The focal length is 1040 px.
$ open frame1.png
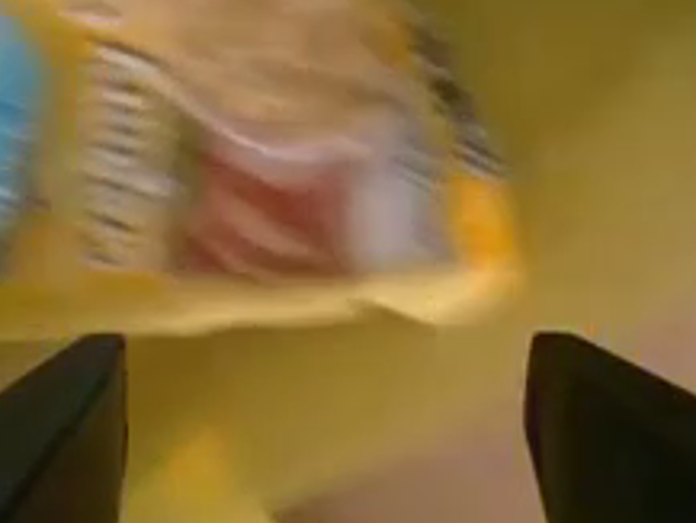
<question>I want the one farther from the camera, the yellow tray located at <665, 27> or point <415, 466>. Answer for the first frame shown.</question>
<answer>Point <415, 466>.</answer>
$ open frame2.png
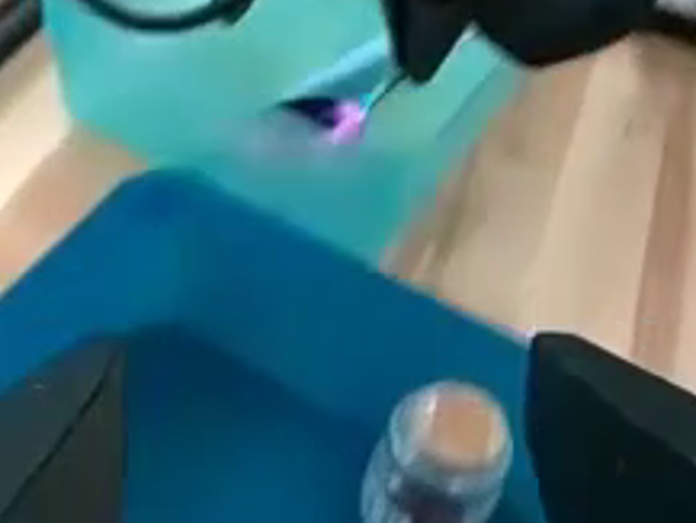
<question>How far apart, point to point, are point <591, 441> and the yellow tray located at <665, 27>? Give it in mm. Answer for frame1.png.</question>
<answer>136 mm.</answer>
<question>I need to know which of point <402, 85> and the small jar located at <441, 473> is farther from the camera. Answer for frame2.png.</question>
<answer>Point <402, 85>.</answer>
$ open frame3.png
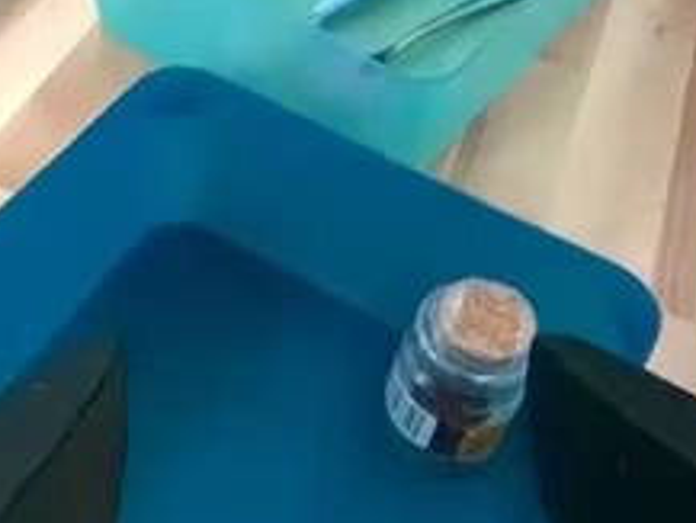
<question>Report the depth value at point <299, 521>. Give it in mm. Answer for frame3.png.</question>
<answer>331 mm.</answer>
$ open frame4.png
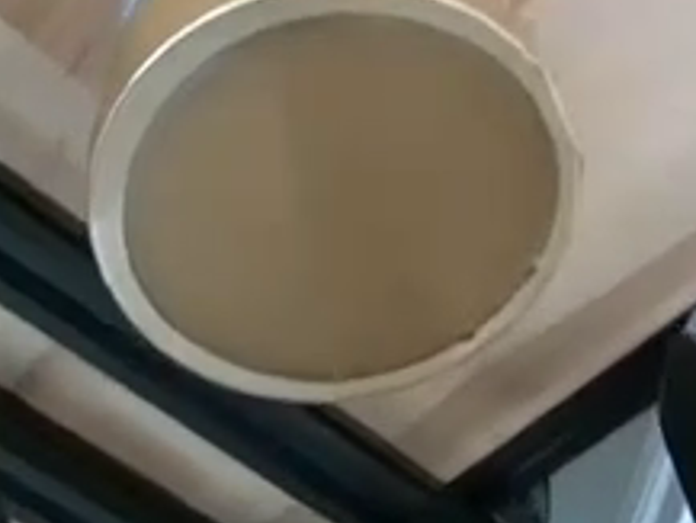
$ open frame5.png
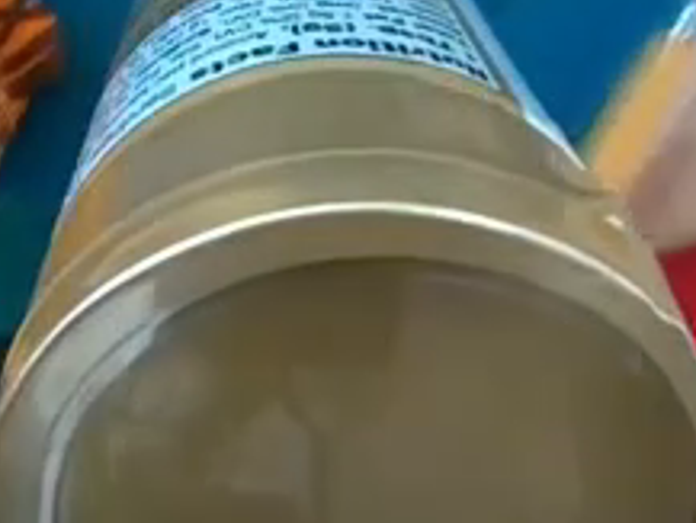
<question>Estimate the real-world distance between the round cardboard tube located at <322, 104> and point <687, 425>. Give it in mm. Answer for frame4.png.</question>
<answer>50 mm.</answer>
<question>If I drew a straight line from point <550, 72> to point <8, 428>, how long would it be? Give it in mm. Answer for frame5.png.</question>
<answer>195 mm.</answer>
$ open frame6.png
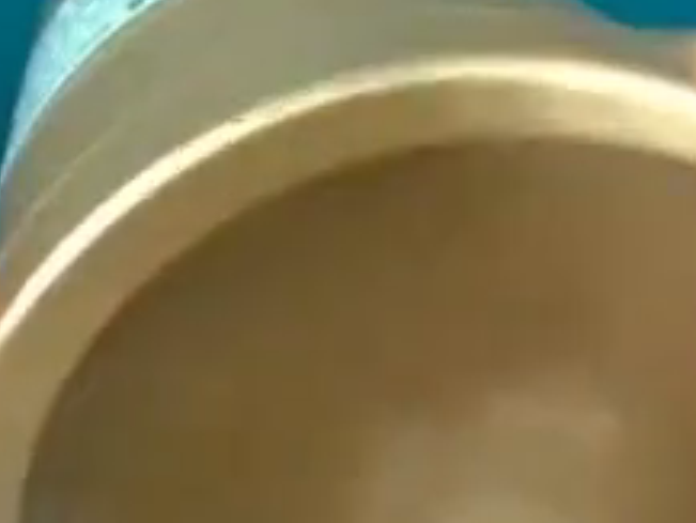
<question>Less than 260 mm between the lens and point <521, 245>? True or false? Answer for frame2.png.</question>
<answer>False.</answer>
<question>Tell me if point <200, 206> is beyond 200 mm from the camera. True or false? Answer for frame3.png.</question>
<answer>True.</answer>
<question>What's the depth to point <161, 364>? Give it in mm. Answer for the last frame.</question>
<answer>62 mm.</answer>
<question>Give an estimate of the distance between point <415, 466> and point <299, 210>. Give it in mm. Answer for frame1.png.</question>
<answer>93 mm.</answer>
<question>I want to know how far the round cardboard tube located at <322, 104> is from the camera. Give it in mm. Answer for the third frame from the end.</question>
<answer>115 mm.</answer>
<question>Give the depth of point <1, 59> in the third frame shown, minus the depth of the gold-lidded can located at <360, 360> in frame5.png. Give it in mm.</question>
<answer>370 mm.</answer>
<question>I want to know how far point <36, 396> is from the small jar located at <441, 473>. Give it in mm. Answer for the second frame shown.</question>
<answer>243 mm.</answer>
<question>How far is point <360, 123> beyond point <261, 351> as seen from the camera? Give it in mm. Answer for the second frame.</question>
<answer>111 mm.</answer>
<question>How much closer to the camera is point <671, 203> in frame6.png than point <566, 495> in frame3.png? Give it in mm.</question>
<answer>36 mm.</answer>
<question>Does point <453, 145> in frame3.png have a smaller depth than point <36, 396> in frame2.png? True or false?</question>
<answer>False.</answer>
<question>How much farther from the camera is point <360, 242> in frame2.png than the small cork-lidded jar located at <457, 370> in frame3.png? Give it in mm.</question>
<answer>119 mm.</answer>
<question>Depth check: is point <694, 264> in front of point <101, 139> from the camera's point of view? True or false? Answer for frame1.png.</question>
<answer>False.</answer>
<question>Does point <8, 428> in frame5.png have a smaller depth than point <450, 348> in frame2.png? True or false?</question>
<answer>True.</answer>
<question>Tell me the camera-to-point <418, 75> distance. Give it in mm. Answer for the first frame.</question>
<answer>172 mm.</answer>
